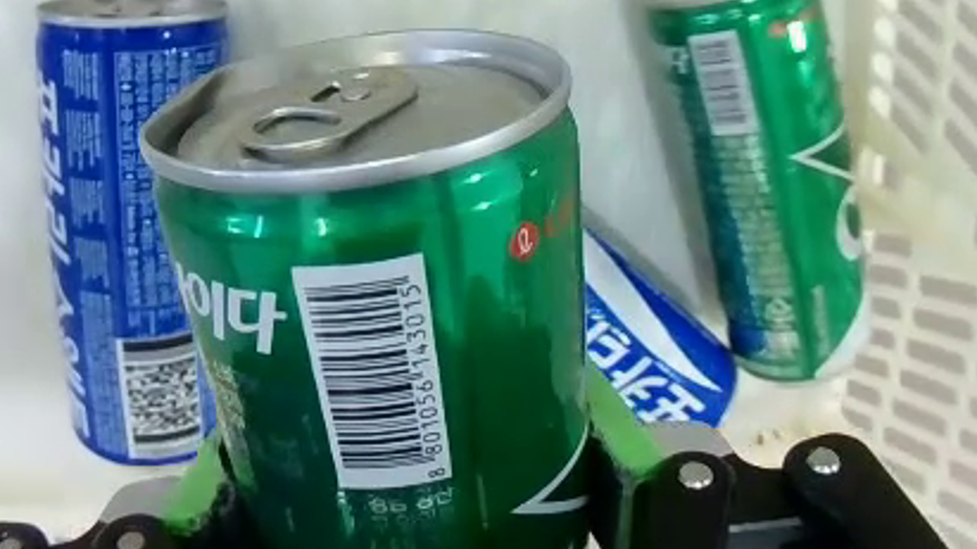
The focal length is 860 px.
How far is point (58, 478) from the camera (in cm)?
29.9
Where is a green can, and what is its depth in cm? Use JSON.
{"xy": [372, 196], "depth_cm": 9.2}
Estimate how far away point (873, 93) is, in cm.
25.5
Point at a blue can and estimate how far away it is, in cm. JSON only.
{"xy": [117, 55], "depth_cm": 20.8}
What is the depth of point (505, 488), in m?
0.106
